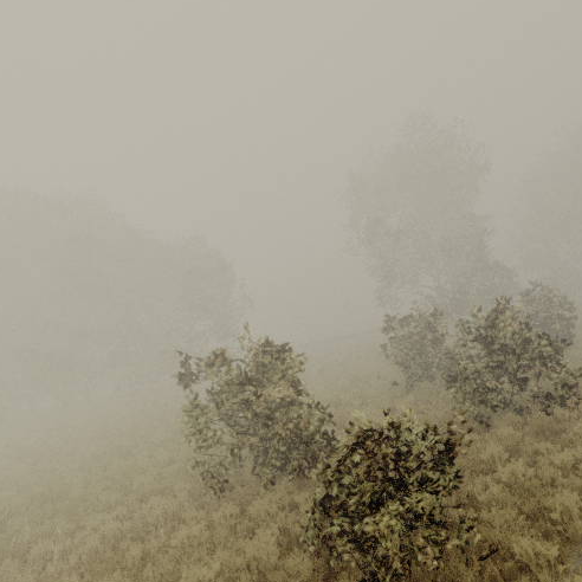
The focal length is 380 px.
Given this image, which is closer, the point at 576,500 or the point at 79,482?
the point at 576,500

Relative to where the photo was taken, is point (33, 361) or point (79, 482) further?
point (33, 361)

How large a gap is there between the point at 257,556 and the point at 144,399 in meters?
22.6

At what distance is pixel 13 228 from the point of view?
28.9 meters

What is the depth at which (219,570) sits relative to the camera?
6.21 metres

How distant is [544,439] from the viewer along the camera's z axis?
27.9 feet

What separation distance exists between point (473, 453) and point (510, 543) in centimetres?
337

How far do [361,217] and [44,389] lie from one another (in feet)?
89.3

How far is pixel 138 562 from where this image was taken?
7232 millimetres

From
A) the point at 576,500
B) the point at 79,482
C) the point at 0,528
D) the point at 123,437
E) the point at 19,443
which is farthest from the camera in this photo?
the point at 19,443

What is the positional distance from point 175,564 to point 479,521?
5.11 meters

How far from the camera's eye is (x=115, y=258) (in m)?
32.0

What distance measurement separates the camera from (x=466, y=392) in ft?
33.2

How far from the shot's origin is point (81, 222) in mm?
31525

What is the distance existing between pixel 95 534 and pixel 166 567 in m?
2.95

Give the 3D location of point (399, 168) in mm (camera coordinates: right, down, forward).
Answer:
(8587, -9675, 28920)

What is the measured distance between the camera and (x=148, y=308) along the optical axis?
32.3m

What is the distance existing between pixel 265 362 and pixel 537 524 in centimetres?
578

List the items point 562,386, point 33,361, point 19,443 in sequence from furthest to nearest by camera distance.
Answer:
point 33,361 → point 19,443 → point 562,386

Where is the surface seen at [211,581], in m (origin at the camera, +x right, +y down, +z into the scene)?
(-1.21, 4.50, 6.16)

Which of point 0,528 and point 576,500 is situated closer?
point 576,500

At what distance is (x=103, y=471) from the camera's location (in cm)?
1257

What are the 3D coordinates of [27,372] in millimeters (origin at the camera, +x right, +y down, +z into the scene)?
(-17220, 5264, 26371)
